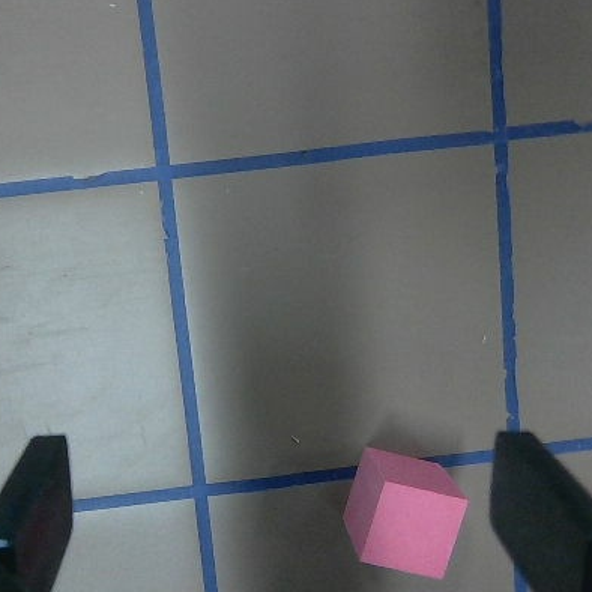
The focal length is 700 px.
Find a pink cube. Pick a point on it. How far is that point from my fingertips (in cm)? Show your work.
Where the fingertips would meet: pixel (280, 447), depth ~ 15.9 cm
Pink cube: pixel (406, 505), depth ~ 47.3 cm
Ahead = object depth - fingertip depth = 47.3 - 15.9 = 31.4 cm
Right of the fingertips ~ 10.7 cm
Down from the fingertips ~ 11.5 cm
Straight-line distance = sqrt(ahead**2 + right**2 + down**2) = sqrt(31.4**2 + 10.7**2 + 11.5**2) = 35.1 cm
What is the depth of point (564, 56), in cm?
49.2
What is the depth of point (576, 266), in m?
0.514
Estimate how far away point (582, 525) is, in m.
0.108
